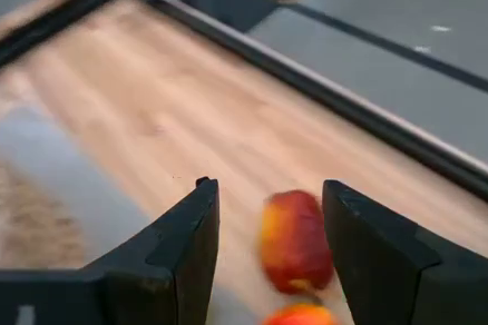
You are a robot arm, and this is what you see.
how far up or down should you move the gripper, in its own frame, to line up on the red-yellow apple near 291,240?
12.5 cm down
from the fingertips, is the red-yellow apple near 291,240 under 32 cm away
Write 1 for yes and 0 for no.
1
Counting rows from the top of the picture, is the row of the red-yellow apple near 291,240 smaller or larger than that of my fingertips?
larger
